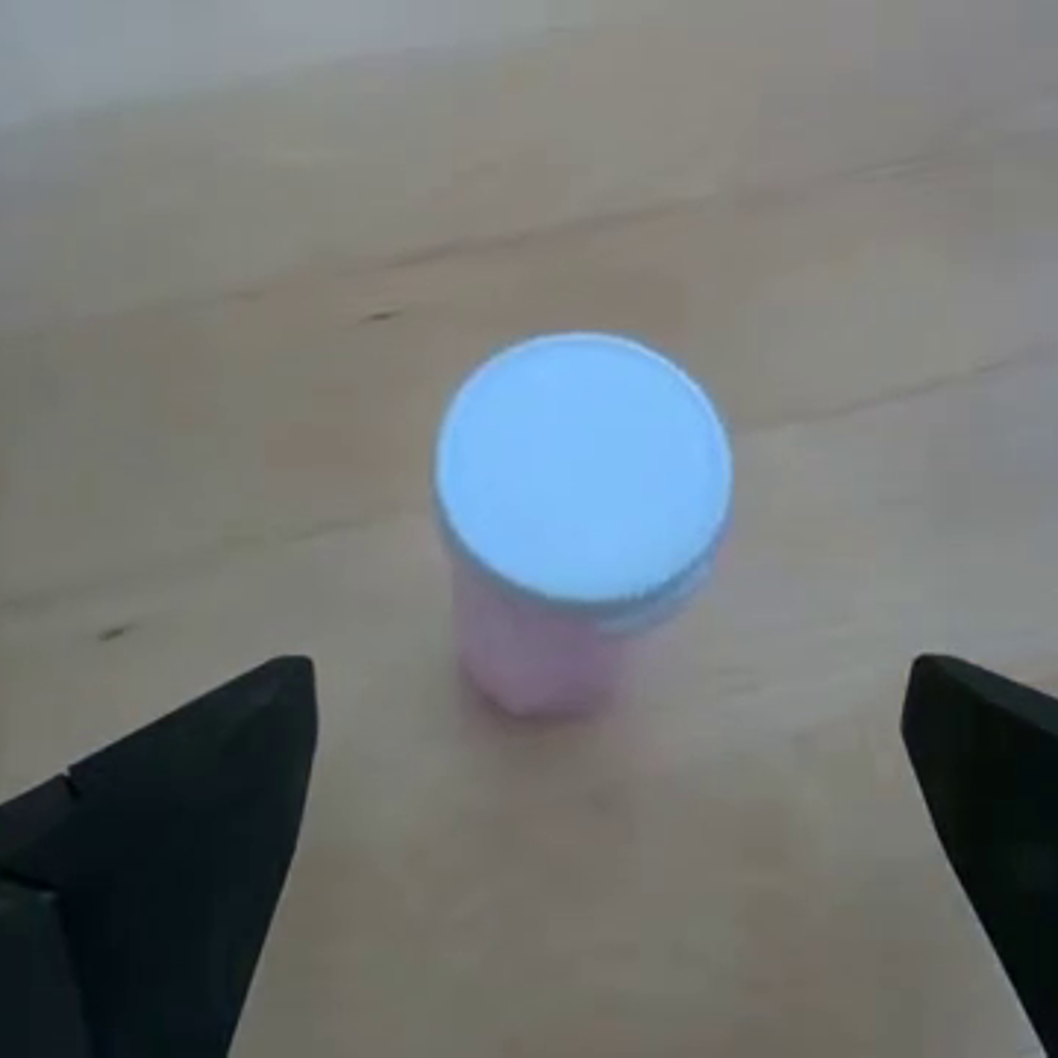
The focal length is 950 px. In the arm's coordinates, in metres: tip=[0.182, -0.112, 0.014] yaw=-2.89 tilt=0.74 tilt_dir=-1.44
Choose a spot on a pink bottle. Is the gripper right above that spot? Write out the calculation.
Pink bottle: at (571, 530)
Where the gripper would land: (595, 704)
Error right in the picture ≈ -0.008 m
Error up in the picture ≈ 0.008 m
Picture right, in the arm's axes = (cos(yaw), sin(yaw)) = (cos(-2.89), sin(-2.89)) = (-0.969, -0.249)
Picture up, in the arm's axes = (-sin(yaw), cos(yaw)) = (0.249, -0.969)
Move = error right × picture right + error up × picture up = -0.008 × (-0.969, -0.249) + 0.008 × (0.249, -0.969) = (0.010, -0.006) m
New position = tip + move = (0.182, -0.112) + (0.010, -0.006) = (0.192, -0.118) m
Length of the move = √(0.010² + (-0.006)²) = 0.012 m
Lined up (within 0.02 m)? 0.012 < 0.02, so yes
